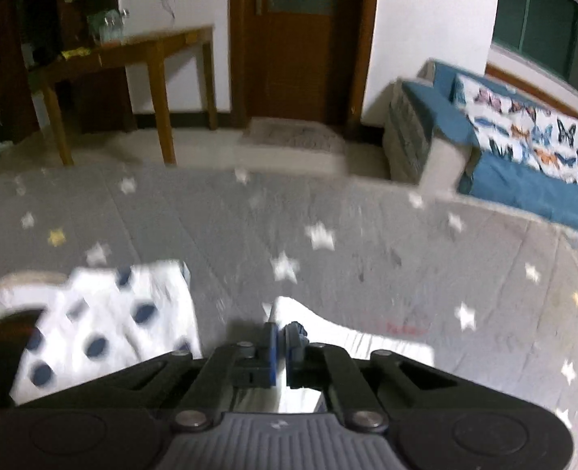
As far as I can tell, pixel 173,212 is 28.2 cm from the camera.
The distance from the camera to pixel 29,217 is 27.3 cm.
Relative to the camera, pixel 152,270 sits at a depth of 20.3 cm.
Measured from the camera, the closer of pixel 387,80 and pixel 494,267 is pixel 494,267.
As far as I can tell, pixel 293,166 is 166.4 cm from the camera.
The camera is separated from pixel 458,368 by 17.6 cm.
